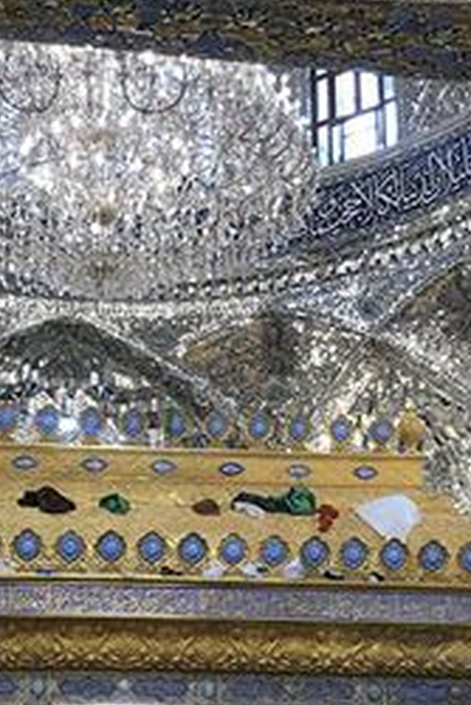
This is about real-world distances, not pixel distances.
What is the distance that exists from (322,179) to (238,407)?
5.75 feet

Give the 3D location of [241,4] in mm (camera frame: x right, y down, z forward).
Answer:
(11, -801, 3386)

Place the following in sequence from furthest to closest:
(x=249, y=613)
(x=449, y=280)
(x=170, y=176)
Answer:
(x=449, y=280) > (x=170, y=176) > (x=249, y=613)

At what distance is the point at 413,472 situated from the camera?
6676 millimetres

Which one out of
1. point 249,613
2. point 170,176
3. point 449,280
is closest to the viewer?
point 249,613

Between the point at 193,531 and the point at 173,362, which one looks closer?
the point at 193,531

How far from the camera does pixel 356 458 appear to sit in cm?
664

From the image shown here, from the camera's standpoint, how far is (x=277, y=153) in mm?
7525

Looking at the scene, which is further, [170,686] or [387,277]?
[387,277]

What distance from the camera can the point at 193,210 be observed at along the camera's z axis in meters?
7.54

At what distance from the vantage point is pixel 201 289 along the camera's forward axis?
33.1ft

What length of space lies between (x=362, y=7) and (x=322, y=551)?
2.76 metres

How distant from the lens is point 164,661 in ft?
18.1

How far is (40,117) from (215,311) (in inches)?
131

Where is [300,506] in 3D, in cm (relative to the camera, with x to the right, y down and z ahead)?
(28, 67, 617)

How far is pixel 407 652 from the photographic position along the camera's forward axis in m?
5.62

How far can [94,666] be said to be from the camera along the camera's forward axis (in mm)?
5498

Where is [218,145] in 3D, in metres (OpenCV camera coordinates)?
(-0.09, -1.05, 7.39)

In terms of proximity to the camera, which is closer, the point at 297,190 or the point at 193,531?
the point at 193,531

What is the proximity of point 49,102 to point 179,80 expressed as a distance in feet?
2.16

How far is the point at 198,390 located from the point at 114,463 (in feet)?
12.5

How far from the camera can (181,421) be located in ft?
33.3

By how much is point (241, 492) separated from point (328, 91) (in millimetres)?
5374
